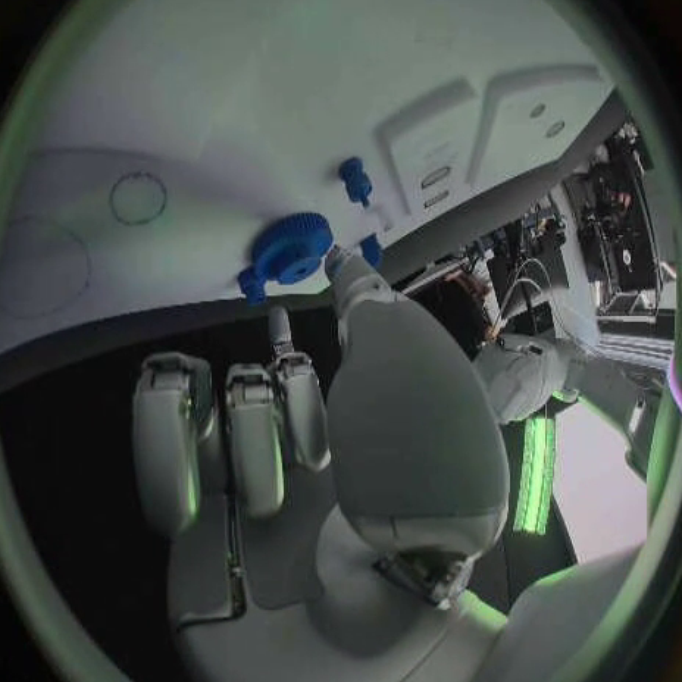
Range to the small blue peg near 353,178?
About 9.3 cm
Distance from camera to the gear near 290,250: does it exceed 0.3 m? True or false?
False
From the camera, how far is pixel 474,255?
About 113.9 cm
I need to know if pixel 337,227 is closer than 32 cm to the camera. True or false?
True
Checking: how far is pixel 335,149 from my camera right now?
About 8.0 cm
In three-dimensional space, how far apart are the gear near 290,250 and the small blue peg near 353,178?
About 5.7 cm
